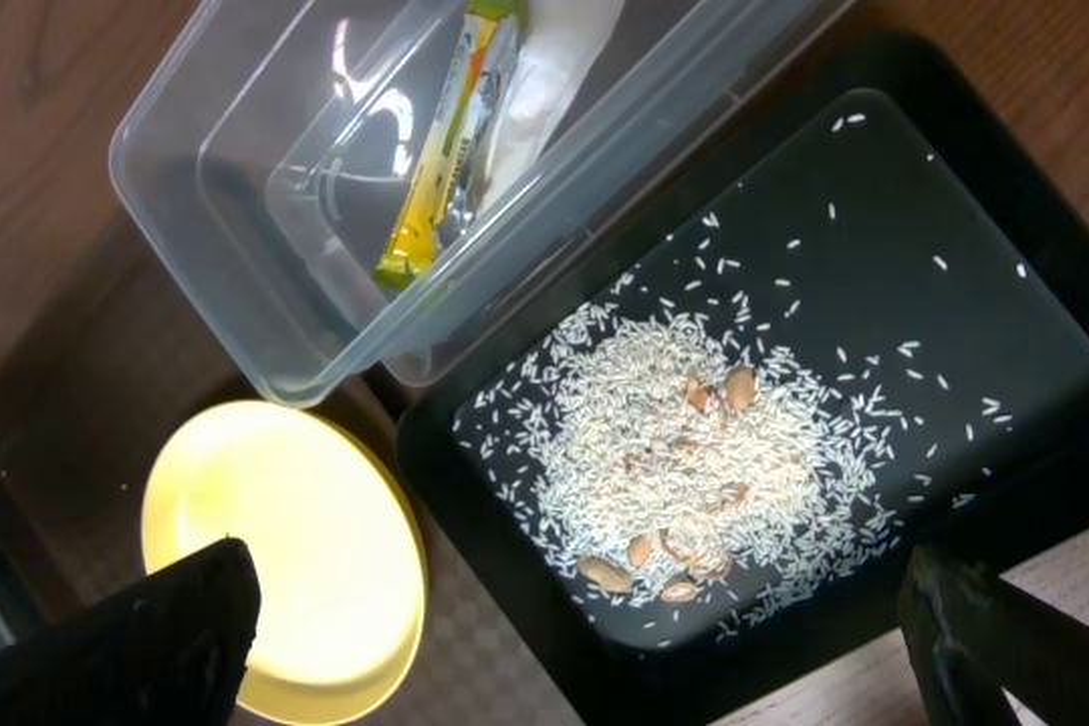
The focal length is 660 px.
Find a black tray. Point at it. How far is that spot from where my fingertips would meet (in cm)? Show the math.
Where the fingertips would meet: pixel (569, 600), depth: about 9.5 cm
Black tray: pixel (1071, 351), depth: about 25.0 cm
Forward = object depth - fingertip depth = 25.0 - 9.5 = 15.5 cm
Right of the fingertips: about 19.3 cm
Down from the fingertips: about -3.8 cm
Total distance = sqrt(forward^2 + right^2 + down^2) = sqrt(15.5^2 + 19.3^2 + (-3.8)^2) = 25.0 cm
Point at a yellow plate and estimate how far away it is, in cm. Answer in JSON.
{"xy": [265, 476], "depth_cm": 36.8}
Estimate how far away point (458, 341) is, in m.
0.322
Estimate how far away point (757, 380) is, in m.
0.285
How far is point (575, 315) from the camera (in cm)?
30.6
